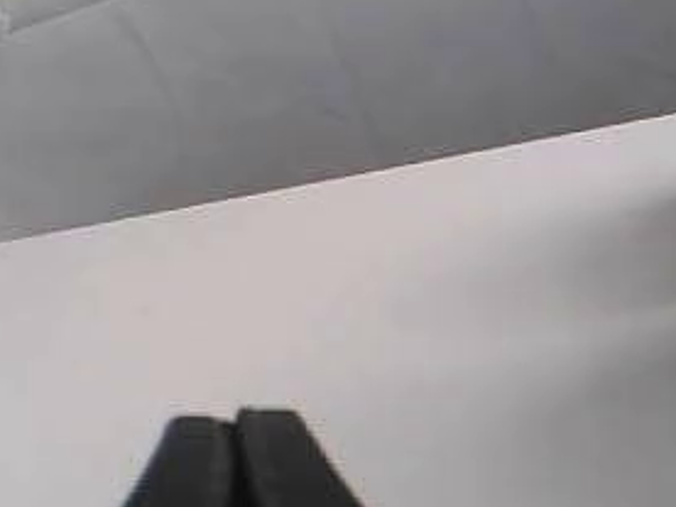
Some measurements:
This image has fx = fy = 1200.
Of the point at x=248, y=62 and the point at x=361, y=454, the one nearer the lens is the point at x=361, y=454.
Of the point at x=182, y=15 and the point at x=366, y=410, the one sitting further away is the point at x=182, y=15.
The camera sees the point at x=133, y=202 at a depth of 90.9 cm.
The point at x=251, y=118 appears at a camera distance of 87.0 cm.
